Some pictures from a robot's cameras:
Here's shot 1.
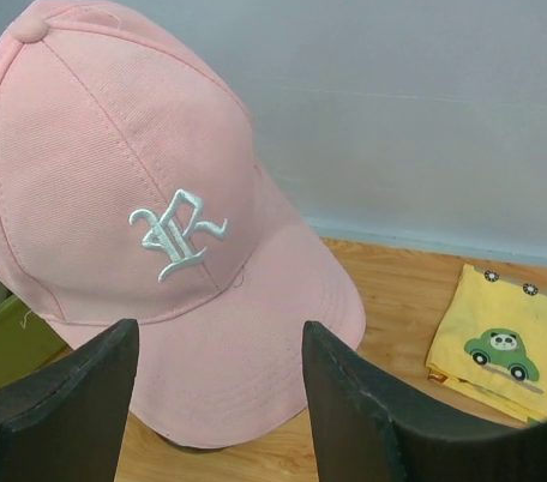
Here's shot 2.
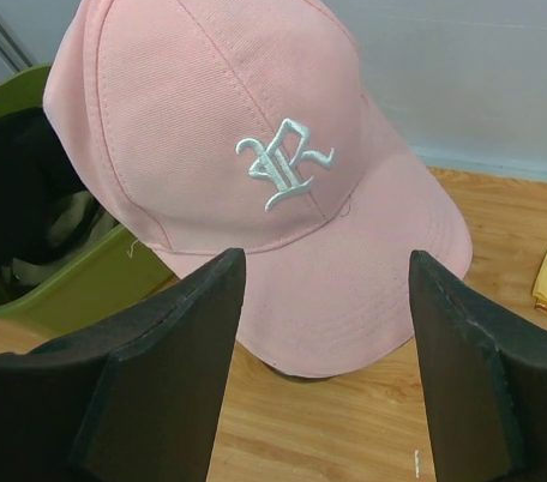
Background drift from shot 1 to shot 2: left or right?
right
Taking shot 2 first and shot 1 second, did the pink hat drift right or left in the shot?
left
